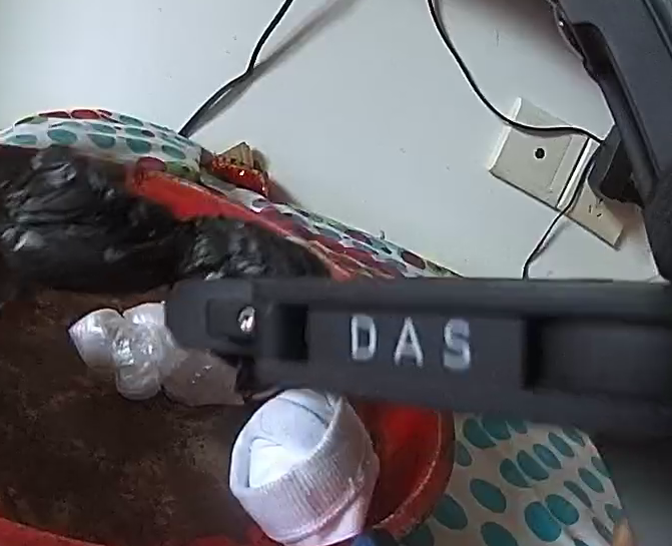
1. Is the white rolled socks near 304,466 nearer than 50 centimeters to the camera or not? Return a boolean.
true
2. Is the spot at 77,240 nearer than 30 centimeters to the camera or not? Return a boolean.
true
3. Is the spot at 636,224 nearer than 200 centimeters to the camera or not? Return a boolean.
true
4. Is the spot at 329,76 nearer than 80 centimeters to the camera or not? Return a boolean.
true
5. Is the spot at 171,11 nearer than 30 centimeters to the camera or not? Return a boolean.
false
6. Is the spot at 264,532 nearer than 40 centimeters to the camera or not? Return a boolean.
true
